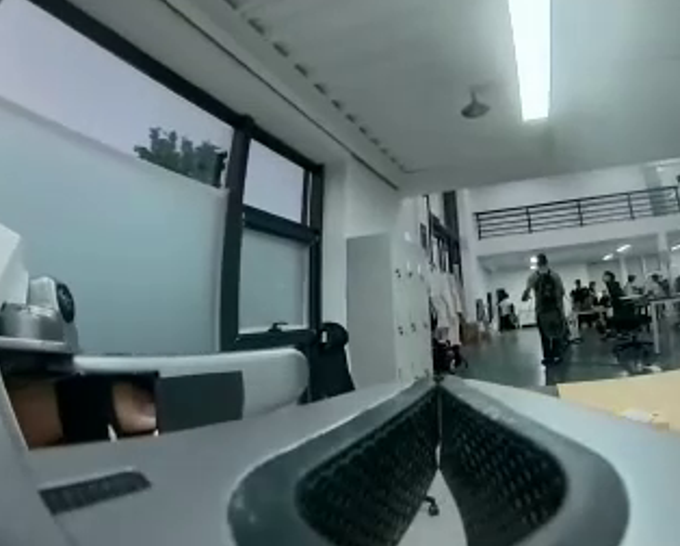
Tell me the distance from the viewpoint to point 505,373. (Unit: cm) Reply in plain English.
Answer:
The depth of point 505,373 is 375.7 centimetres.
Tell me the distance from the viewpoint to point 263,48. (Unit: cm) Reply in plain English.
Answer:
The depth of point 263,48 is 176.9 centimetres.
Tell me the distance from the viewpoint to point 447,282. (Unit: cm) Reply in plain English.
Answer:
The depth of point 447,282 is 390.3 centimetres.
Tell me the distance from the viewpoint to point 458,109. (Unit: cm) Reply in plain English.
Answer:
The depth of point 458,109 is 234.6 centimetres.
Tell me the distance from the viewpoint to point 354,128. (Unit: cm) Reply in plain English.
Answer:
The depth of point 354,128 is 275.2 centimetres.
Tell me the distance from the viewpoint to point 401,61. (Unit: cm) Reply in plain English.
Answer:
The depth of point 401,61 is 187.8 centimetres.
